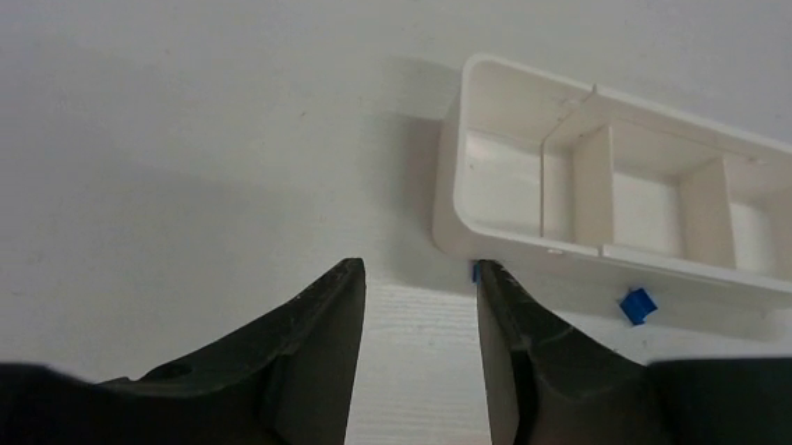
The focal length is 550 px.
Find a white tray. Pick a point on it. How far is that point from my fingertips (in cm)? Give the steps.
Where the fingertips would meet: pixel (428, 271), depth ≈ 14.9 cm
White tray: pixel (572, 179), depth ≈ 34.6 cm
Forward = object depth − fingertip depth = 34.6 − 14.9 = 19.7 cm
Right of the fingertips ≈ 8.4 cm
Down from the fingertips ≈ -3.7 cm
Total distance = √(forward² + right² + down²) = √(19.7² + 8.4² + (-3.7)²) = 21.7 cm
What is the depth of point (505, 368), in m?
0.087
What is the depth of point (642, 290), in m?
0.332
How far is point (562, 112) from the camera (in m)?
0.314
